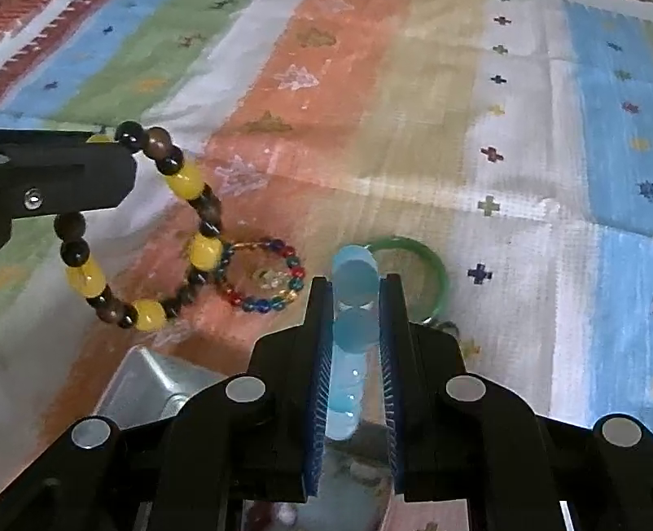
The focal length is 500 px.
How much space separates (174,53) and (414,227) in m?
0.328

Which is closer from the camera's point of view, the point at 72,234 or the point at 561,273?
the point at 72,234

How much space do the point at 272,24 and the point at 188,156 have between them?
213 millimetres

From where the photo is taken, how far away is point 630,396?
266mm

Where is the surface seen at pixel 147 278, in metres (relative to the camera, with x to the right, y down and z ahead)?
(-0.121, 0.012, 0.327)

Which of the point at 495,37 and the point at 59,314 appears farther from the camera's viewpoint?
the point at 495,37

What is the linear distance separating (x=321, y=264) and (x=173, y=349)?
11.3cm

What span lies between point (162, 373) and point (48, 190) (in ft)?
0.560

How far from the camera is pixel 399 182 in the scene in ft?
1.215

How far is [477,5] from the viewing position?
516mm

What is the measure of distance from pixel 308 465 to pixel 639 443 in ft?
0.169

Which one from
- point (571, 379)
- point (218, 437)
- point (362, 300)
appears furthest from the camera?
point (571, 379)

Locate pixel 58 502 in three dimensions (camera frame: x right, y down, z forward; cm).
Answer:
(-3.8, 3.6, 5.9)

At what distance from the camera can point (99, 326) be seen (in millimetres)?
305

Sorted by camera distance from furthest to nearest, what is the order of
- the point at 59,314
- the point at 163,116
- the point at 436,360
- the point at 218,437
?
the point at 163,116 → the point at 59,314 → the point at 436,360 → the point at 218,437

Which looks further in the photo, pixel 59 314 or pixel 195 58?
pixel 195 58

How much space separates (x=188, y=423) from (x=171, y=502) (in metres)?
0.016

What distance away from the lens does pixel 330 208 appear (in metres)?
0.365

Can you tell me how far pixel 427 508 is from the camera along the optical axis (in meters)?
0.243

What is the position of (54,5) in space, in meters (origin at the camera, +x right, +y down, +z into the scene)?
(-0.410, -0.357, 0.583)

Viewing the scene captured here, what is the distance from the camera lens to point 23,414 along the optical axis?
26.5cm

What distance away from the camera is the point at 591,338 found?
0.949ft

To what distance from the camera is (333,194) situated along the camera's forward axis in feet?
1.216
